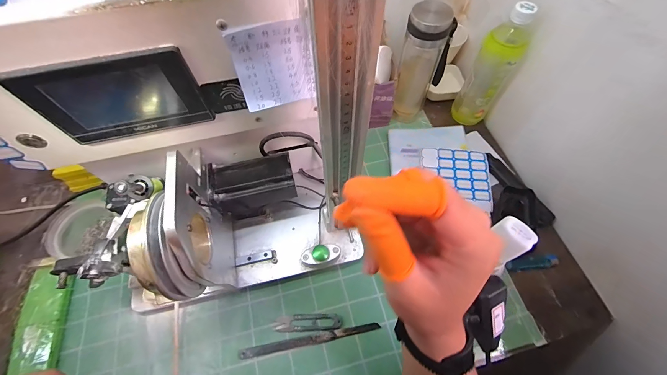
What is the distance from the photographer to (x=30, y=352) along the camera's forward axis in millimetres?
394

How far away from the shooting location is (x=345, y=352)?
0.400 metres

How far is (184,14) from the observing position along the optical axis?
0.212 m

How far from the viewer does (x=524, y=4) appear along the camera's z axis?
1.304 feet

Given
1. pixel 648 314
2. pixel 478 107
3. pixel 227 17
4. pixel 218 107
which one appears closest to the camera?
pixel 227 17

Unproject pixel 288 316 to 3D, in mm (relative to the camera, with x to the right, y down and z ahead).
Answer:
(-66, 190, 420)

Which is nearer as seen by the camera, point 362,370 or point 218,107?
point 218,107

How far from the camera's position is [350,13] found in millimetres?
152

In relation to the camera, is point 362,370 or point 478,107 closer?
point 362,370

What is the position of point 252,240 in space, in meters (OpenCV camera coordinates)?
(-0.130, 0.084, 0.454)

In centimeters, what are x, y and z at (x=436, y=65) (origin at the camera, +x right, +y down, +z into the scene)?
(17.4, -20.6, 48.2)

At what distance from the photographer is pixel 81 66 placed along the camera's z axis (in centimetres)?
22.0

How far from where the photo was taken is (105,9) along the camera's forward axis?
199 millimetres

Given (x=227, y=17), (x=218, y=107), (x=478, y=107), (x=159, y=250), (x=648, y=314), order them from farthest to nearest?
(x=478, y=107) > (x=648, y=314) > (x=218, y=107) > (x=159, y=250) > (x=227, y=17)

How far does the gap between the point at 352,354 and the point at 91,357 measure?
0.367 metres

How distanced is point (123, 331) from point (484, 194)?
0.600 m

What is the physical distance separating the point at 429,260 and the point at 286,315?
31.1 centimetres

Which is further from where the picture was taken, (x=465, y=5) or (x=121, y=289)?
(x=465, y=5)

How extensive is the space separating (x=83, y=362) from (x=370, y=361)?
399 millimetres

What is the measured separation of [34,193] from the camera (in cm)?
52.3

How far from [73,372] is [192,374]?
6.56 inches

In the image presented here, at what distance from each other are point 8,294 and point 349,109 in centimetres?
60.3

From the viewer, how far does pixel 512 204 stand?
467 mm
